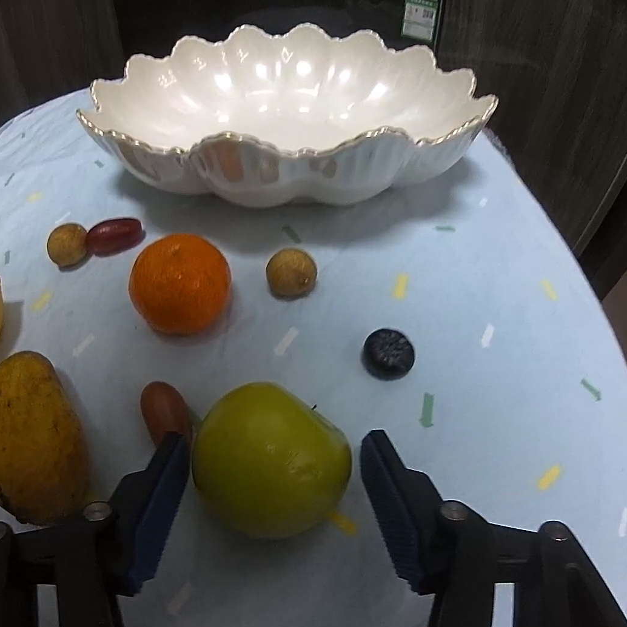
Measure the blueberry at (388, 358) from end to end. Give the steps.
True size ~ 2.1 cm
Edges: (388, 328), (388, 379)
Apparent size = 379 - 328 = 51 px
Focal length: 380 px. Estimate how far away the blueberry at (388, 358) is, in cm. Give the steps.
Distance = focal length * true size / apparent size = 380 * 2.1 / 51 = 15.6 cm
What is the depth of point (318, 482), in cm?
9.3
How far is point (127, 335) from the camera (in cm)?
16.7
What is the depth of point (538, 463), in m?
0.123
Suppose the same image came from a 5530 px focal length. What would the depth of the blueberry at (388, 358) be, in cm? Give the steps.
Distance = focal length * true size / apparent size = 5530 * 2.1 / 51 = 227.7 cm
